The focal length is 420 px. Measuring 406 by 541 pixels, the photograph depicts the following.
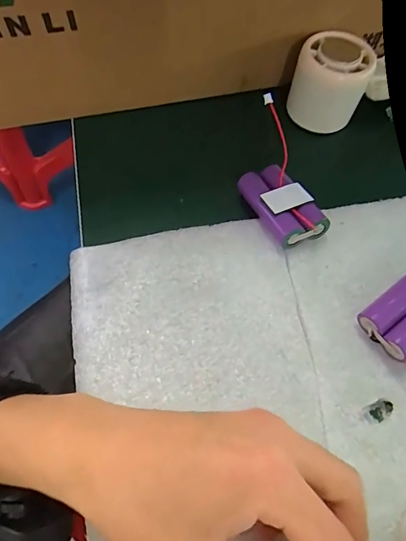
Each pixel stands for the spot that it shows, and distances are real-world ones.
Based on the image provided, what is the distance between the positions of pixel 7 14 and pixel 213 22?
137 millimetres

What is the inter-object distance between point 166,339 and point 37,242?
0.94 meters

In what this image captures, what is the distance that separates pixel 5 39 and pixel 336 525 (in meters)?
0.33

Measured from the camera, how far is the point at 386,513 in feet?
0.69

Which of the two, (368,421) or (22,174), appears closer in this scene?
(368,421)

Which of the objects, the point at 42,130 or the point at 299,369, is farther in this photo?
the point at 42,130

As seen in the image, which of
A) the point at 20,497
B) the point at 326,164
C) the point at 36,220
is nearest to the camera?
the point at 20,497

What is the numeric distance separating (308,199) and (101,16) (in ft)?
0.60

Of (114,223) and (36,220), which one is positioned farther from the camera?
(36,220)

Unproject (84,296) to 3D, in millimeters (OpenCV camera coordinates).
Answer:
(-77, 17, 269)

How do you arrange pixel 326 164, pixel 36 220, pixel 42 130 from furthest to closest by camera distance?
1. pixel 36 220
2. pixel 42 130
3. pixel 326 164

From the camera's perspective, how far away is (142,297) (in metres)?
0.27

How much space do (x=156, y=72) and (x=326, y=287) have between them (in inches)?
8.30

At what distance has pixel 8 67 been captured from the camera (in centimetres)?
29.0

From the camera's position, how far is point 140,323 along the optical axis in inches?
10.06

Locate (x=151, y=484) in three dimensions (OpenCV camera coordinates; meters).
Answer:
(-0.019, 0.081, 0.156)

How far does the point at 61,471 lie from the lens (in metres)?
0.17

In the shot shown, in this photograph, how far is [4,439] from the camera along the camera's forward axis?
0.18m

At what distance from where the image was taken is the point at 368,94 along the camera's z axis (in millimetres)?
342

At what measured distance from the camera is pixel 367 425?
233 millimetres

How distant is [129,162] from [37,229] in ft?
2.84

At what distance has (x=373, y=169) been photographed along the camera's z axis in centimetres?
35.8

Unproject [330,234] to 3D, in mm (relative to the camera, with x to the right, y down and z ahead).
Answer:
(88, -25, 286)
